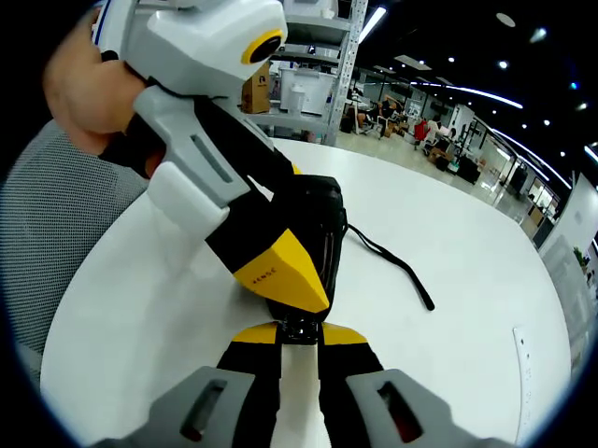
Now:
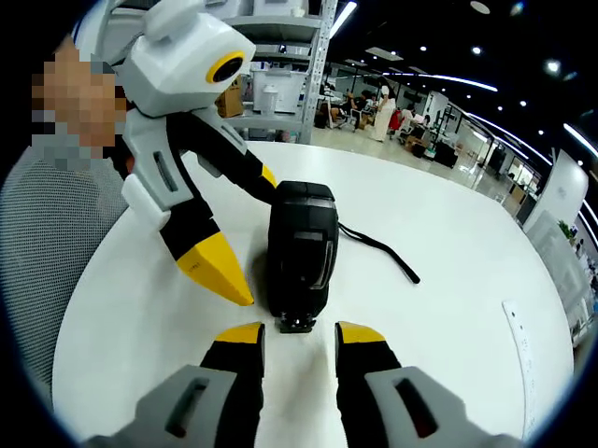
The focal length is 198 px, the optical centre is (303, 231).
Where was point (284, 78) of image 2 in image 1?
[312, 79]
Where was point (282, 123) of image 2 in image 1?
[308, 124]
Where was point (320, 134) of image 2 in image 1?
[346, 139]
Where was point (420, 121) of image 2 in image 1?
[446, 134]
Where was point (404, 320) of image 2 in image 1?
[412, 343]
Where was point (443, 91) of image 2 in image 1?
[469, 104]
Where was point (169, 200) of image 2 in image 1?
moved
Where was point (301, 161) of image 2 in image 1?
[323, 161]
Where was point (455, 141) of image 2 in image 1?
[479, 156]
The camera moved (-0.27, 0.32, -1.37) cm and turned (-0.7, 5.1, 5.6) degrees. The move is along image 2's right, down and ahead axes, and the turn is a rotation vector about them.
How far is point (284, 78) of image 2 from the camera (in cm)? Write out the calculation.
Same point in image 1: (312, 79)
Lens distortion: too large to triangulate
Depth by eye ≈ 82.8 cm
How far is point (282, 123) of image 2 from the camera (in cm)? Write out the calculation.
Same point in image 1: (308, 124)
Lens distortion: too large to triangulate
Depth by eye ≈ 86.5 cm
